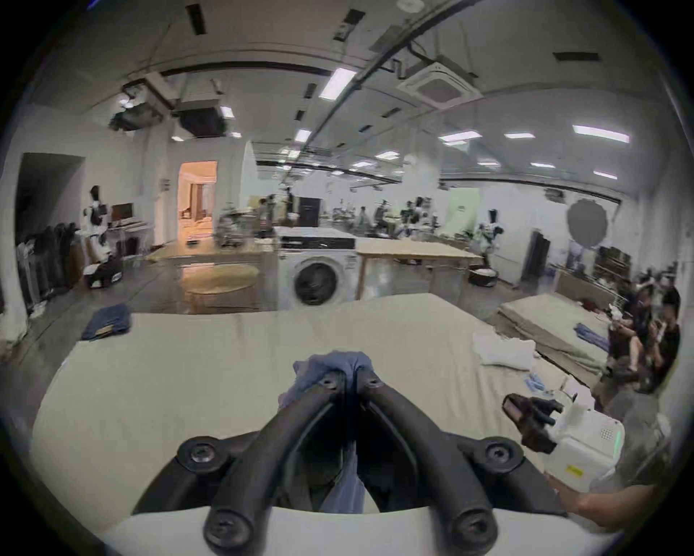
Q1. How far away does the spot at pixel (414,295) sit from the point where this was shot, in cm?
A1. Roughly 125.6 cm from the viewpoint.

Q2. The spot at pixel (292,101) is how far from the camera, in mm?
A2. The spot at pixel (292,101) sits about 5604 mm away.

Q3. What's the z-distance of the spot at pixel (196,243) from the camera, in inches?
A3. Close to 55.2 in.

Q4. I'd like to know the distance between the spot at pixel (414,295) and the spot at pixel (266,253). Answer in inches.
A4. 41.0 in

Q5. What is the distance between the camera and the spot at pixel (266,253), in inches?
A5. About 54.5 in.

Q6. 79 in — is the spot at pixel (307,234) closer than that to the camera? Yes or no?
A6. Yes.

